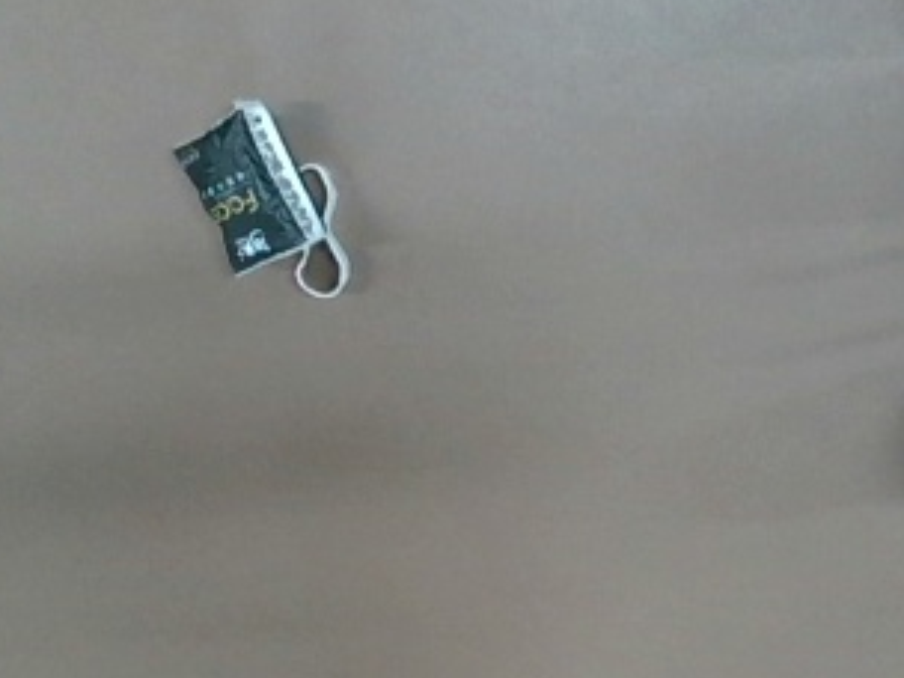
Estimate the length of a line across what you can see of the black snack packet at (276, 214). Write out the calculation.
True span: about 10.8 cm
Edge pixels: (228, 118), (317, 296)
Apparent span = sqrt((317 - 228)^2 + (296 - 118)^2) = 199 px
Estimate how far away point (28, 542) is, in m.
0.654
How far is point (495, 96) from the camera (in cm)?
59.8
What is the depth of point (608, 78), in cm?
59.4
